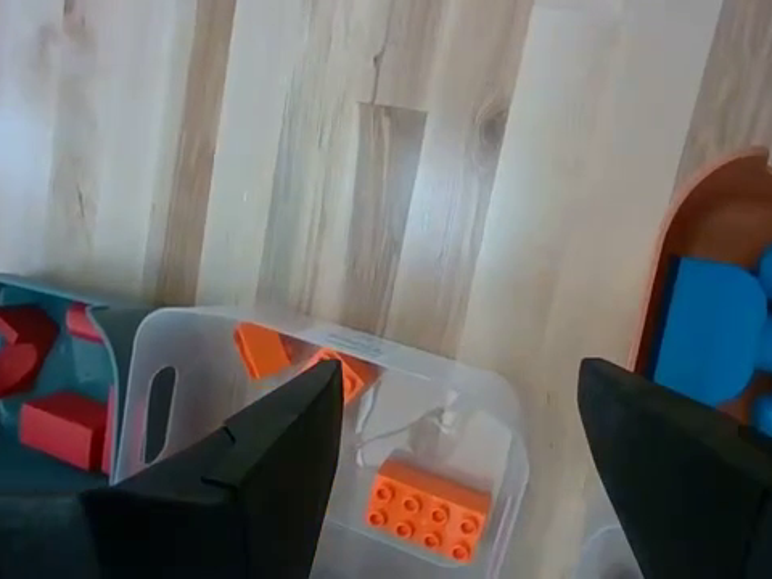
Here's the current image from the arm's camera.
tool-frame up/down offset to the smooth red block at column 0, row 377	down: 123 mm
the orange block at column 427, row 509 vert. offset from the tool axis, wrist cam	down: 151 mm
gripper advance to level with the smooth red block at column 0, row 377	223 mm
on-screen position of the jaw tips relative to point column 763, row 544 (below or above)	above
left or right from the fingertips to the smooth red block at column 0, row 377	left
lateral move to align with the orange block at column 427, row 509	left: 2 mm
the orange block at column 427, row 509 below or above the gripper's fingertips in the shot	below
